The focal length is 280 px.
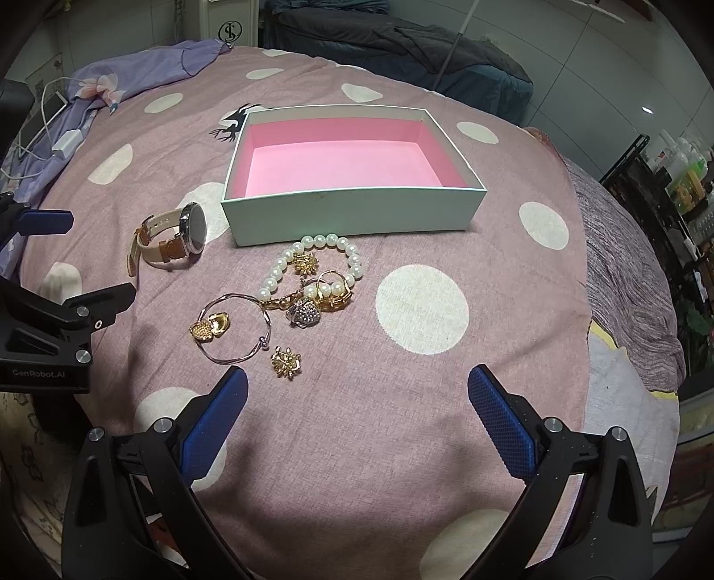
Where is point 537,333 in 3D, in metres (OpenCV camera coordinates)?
(0.143, 0.035, 0.179)

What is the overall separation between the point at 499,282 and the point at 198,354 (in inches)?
9.18

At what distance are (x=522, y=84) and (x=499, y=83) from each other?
20.7 centimetres

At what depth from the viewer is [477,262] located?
0.21 m

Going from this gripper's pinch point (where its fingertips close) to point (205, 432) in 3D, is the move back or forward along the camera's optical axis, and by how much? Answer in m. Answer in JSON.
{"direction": "back", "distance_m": 0.062}

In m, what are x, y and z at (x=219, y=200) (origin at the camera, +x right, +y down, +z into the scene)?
(-0.125, -0.080, 0.221)

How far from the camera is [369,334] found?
176 mm

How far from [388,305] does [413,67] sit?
35.43 inches

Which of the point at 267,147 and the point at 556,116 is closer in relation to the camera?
the point at 267,147

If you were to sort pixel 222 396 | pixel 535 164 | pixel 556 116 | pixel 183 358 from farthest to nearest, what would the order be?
pixel 556 116, pixel 535 164, pixel 183 358, pixel 222 396

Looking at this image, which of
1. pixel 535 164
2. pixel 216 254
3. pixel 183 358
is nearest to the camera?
pixel 183 358

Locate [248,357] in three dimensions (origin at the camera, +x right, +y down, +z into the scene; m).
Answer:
(-0.067, 0.043, 0.160)

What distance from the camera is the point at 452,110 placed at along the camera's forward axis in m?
0.38

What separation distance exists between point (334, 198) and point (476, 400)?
148 mm

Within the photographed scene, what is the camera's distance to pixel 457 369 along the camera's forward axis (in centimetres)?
16.8

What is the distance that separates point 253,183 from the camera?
23.9 centimetres

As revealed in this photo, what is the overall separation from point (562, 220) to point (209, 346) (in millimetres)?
373

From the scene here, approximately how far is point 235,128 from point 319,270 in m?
0.24

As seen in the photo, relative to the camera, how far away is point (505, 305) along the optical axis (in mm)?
195

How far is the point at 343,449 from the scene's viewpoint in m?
0.14

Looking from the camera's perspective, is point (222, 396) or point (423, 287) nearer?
point (222, 396)

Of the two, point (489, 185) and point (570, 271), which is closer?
point (570, 271)

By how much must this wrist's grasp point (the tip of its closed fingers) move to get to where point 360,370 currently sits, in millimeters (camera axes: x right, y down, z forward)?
(2, 14, 34)

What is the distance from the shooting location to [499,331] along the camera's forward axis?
0.18 metres

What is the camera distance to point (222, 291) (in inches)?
7.12

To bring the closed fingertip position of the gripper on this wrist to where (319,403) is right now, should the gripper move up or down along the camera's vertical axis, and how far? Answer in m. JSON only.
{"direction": "down", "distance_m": 0.031}

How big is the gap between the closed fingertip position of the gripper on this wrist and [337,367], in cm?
3.9
